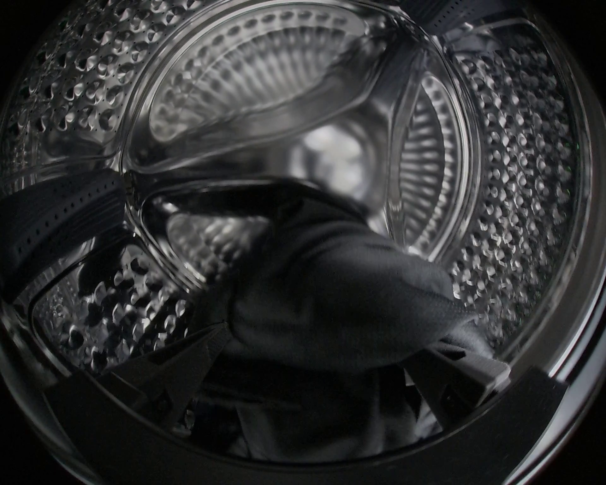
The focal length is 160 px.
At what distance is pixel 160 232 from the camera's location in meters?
0.163
